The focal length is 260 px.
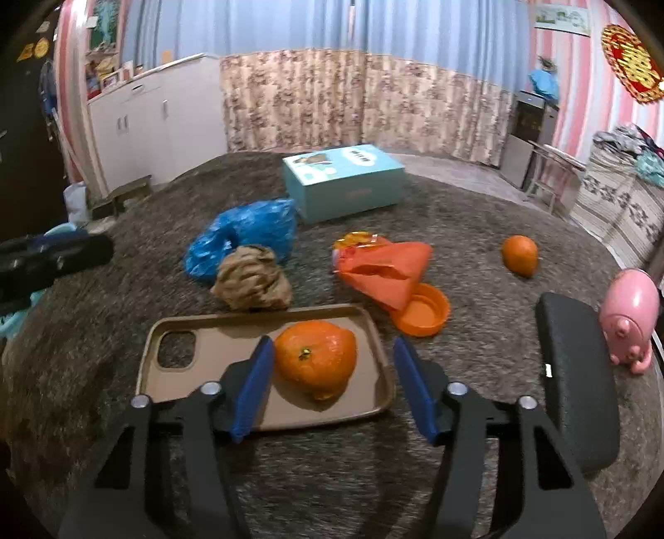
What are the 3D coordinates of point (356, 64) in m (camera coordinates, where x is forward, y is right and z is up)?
(1.561, 0.197, 1.690)

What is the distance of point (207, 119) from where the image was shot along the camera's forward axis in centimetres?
125.2

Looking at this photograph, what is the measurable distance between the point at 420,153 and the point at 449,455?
260.8cm

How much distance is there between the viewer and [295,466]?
3.71 inches

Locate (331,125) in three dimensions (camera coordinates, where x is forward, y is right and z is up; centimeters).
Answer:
(193.9, -0.8, 126.3)

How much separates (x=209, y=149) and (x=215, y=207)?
59.43 inches

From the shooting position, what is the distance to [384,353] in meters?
0.143

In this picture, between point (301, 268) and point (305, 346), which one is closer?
point (305, 346)

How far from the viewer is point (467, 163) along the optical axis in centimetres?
220.9

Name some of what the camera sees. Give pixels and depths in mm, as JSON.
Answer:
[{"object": "grey shag carpet", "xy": [477, 224], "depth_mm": 245}, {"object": "tan phone case", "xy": [208, 344], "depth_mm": 143}, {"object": "crumpled brown paper ball", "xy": [252, 279], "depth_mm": 138}, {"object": "light-blue cardboard box", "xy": [345, 183], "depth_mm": 222}, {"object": "orange lid", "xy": [425, 313], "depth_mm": 167}, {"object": "orange plastic bag", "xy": [386, 270], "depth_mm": 155}]

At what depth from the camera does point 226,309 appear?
16.6 centimetres

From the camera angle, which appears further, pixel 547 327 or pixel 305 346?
pixel 547 327

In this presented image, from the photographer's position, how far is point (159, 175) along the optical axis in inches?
54.52

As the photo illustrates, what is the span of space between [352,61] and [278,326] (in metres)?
2.235

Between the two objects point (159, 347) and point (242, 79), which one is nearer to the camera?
point (159, 347)

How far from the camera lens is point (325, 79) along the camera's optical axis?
1640 millimetres

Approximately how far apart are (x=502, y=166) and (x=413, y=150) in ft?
3.366

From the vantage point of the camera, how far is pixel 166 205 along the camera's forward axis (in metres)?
0.268
